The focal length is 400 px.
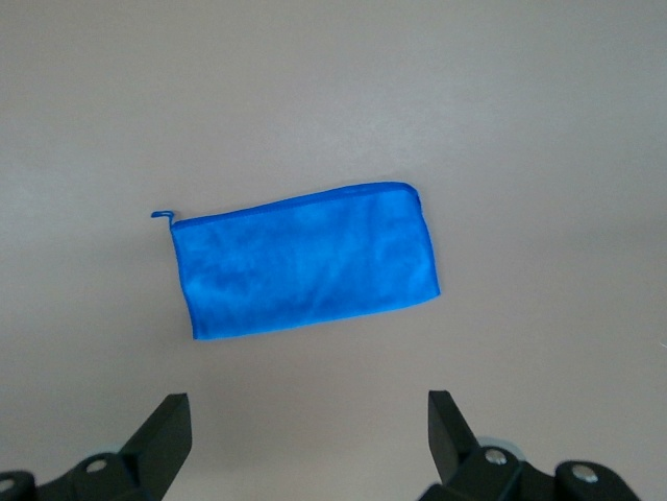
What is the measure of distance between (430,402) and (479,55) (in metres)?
0.417

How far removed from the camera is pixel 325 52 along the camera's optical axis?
0.435m

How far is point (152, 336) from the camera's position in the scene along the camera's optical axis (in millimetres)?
487

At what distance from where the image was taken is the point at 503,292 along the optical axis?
48.4cm

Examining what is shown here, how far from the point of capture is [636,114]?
45.0 cm

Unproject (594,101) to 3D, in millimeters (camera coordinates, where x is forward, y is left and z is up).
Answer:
(447, -289, 168)

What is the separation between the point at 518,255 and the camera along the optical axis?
47.6 cm

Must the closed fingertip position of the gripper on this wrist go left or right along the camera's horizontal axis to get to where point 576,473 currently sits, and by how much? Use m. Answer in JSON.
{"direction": "right", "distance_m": 0.068}

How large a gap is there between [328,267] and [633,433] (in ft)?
1.489

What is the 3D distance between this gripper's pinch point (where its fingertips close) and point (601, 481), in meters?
0.102

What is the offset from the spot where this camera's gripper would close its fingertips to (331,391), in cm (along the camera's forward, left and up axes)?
(33.9, -0.6, -11.5)

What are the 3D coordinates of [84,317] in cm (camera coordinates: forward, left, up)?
(48.1, 30.2, -7.9)

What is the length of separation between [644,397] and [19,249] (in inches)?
31.04

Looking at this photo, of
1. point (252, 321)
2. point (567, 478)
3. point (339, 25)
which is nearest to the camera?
point (567, 478)

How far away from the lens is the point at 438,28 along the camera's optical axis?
43.2 cm

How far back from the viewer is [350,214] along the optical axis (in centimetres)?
46.4

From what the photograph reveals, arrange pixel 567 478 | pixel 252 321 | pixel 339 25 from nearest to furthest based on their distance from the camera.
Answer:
1. pixel 567 478
2. pixel 339 25
3. pixel 252 321

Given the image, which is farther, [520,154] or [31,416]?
[31,416]

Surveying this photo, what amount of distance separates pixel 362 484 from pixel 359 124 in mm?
454

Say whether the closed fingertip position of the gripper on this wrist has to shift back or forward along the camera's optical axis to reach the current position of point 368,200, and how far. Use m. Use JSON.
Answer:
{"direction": "forward", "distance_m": 0.297}

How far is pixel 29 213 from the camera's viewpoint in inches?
18.06

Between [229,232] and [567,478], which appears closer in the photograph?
[567,478]

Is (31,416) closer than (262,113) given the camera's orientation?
No

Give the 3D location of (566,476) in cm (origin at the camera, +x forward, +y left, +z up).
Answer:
(9.4, -5.4, -5.3)

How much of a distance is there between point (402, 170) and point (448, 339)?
212 millimetres

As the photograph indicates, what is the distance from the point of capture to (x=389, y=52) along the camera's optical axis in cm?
43.6

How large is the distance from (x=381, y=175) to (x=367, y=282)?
0.125 meters
